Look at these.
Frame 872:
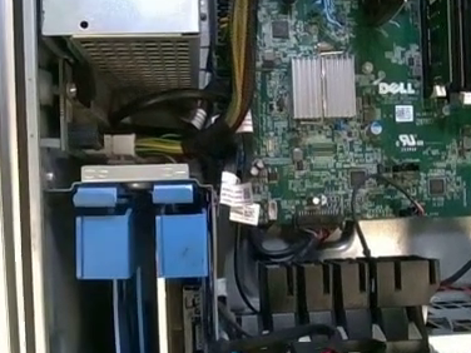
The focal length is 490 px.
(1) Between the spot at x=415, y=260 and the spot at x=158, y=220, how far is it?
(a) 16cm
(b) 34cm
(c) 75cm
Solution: a
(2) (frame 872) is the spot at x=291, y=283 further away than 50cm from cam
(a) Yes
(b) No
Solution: b
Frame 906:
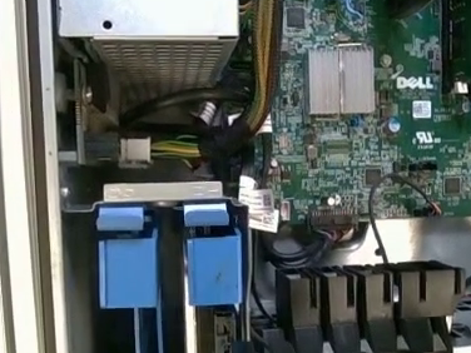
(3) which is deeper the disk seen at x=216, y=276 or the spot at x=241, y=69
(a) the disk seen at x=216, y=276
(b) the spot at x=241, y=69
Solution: b
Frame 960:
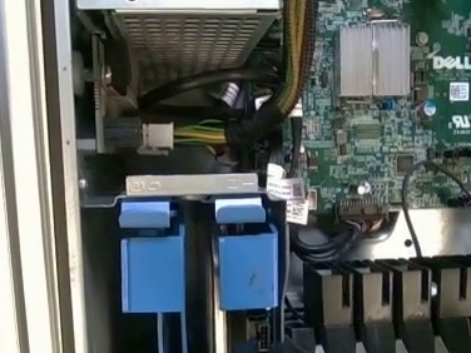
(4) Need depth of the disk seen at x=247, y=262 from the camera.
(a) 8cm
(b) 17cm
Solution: b
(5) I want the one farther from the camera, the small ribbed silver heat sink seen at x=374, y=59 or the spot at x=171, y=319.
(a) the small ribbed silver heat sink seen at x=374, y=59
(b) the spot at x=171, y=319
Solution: a
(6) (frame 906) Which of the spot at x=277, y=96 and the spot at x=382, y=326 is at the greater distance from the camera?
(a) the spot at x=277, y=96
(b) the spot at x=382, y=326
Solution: a
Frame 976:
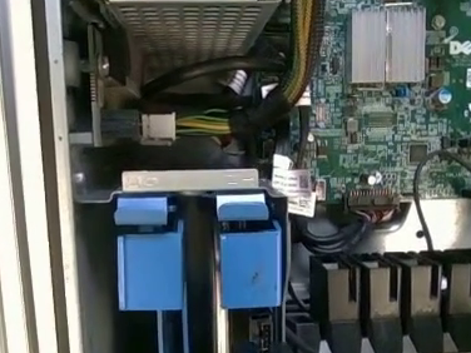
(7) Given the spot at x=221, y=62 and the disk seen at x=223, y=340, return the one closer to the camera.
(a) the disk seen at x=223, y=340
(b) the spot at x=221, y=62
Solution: a
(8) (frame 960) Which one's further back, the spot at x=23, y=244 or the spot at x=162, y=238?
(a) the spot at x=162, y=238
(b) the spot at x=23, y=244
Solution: b
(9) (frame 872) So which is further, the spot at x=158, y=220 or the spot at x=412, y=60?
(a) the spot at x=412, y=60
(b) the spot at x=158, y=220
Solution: a
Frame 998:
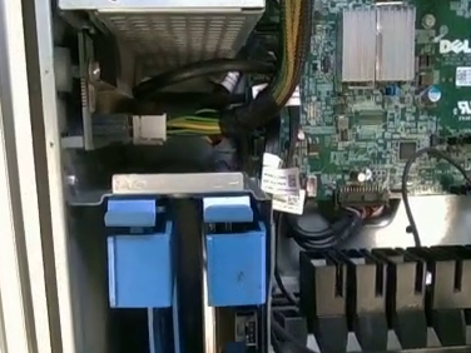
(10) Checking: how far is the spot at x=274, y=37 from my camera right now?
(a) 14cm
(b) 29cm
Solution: b
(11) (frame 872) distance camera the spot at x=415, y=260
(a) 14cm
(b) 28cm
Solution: b
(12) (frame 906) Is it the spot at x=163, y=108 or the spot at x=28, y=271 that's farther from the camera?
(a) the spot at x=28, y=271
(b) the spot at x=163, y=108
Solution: a
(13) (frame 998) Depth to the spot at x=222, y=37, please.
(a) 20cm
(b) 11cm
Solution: a
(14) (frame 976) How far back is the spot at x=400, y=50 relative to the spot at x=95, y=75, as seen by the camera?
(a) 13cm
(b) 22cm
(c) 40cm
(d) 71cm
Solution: a
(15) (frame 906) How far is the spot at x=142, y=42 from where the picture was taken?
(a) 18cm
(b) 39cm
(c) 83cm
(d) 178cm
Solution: a
